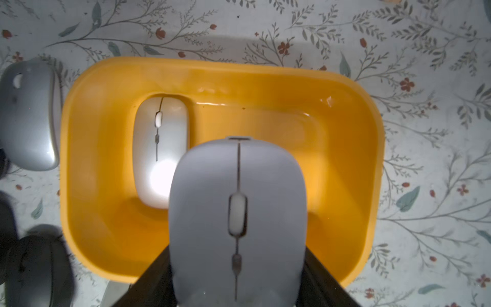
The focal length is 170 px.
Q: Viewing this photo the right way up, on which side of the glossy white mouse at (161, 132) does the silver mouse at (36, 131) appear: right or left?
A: left
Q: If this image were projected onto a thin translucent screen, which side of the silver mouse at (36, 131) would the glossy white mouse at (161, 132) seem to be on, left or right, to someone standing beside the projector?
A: right
